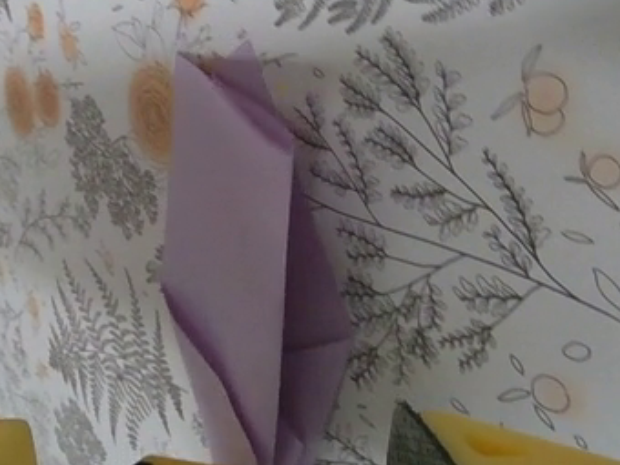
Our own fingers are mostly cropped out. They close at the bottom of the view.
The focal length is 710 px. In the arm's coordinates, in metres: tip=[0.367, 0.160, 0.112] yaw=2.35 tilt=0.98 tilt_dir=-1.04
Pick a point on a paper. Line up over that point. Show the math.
Paper: pixel (247, 276)
Spot straight below the gripper: (602, 275)
Offset right in the image ~ -0.119 m
Offset up in the image ~ -0.037 m
Image right, in the arm's axes = (cos(yaw), sin(yaw)) = (cos(2.35), sin(2.35)) = (-0.703, 0.711)
Image up, in the arm's axes = (-sin(yaw), cos(yaw)) = (-0.711, -0.703)
Move = offset right * image right + offset up * image up = -0.119 * (-0.703, 0.711) + (-0.037) * (-0.711, -0.703) = (0.110, -0.059) m
Target = tip + move = (0.367, 0.160) + (0.110, -0.059) = (0.477, 0.101) m
Distance to move = sqrt(0.110**2 + (-0.059)**2) = 0.125 m
Lined up before the move (within 0.02 m)? 0.125 >= 0.02, so no
